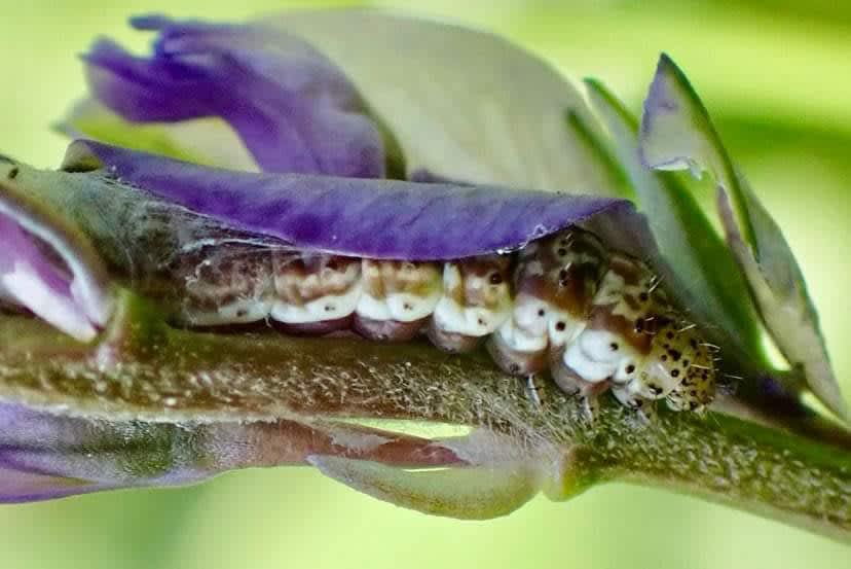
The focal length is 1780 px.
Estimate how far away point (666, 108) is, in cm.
4.0
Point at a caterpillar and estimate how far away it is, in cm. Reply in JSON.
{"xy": [398, 270], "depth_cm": 4.2}
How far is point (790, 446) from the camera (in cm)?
4.2
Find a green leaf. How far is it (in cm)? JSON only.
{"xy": [742, 224], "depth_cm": 4.0}
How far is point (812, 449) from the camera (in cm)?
4.2
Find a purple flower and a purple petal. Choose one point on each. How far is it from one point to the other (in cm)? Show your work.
Purple flower: at (245, 95), depth ≈ 4.7 cm
Purple petal: at (348, 207), depth ≈ 4.0 cm
Offset in the image plane ≈ 0.5 cm
Depth offset = 4.7 − 4.0 = 0.7 cm
Straight-line distance = √(offset in the image plane² + depth offset²) = √(0.5² + 0.7²) = 0.9 cm
